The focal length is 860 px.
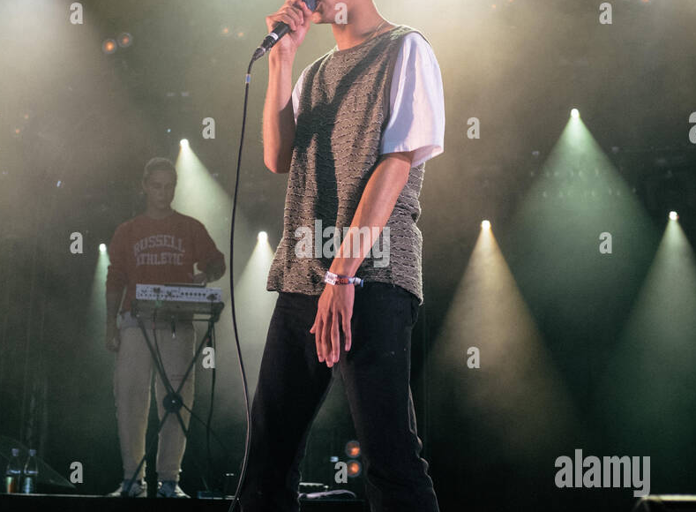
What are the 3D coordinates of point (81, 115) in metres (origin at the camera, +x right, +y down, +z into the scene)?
(-2.22, -1.17, 7.22)

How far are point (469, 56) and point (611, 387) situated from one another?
3000mm

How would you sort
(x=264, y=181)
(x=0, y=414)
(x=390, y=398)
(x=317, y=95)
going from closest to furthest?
(x=390, y=398), (x=317, y=95), (x=0, y=414), (x=264, y=181)

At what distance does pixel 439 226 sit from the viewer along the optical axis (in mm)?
7483

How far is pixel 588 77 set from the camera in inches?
289

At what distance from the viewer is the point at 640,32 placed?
278 inches

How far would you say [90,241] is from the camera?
736cm

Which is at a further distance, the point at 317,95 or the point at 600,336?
the point at 600,336

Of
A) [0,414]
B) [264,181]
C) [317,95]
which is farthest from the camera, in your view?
[264,181]

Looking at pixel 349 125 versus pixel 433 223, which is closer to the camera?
pixel 349 125

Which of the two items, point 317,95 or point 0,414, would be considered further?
point 0,414

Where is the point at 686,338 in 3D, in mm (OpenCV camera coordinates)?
(2859, 698, 7277)

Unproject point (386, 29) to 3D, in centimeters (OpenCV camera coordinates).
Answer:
(10, -59, 229)

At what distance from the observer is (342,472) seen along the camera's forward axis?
20.9 ft

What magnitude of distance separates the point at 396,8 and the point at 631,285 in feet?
9.96

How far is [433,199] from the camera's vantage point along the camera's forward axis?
750 centimetres

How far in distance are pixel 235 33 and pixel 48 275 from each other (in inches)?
100

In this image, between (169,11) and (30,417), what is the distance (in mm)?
3440

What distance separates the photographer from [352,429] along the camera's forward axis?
6506 millimetres

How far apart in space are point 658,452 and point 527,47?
349cm

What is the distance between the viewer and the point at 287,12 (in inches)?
85.2

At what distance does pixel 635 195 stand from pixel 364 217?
5.95 metres

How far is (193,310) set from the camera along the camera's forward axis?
4.27 m
